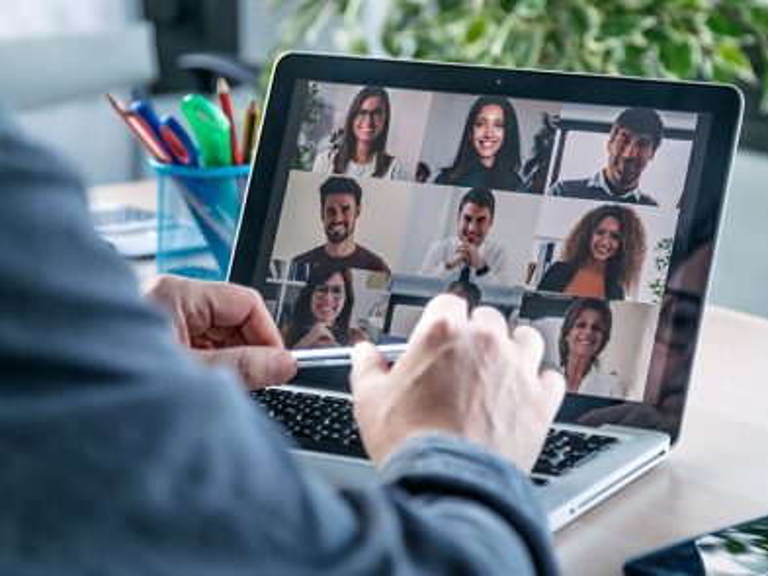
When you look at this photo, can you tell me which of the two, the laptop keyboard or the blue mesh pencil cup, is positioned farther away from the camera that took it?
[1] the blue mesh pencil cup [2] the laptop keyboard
[1] the blue mesh pencil cup

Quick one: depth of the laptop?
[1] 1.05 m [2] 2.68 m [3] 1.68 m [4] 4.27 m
[3] 1.68 m

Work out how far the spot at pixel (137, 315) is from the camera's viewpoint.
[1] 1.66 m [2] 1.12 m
[2] 1.12 m

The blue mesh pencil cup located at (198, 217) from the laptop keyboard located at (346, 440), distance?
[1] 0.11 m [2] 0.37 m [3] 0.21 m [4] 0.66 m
[2] 0.37 m

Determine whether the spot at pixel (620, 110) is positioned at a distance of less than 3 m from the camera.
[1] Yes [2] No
[1] Yes

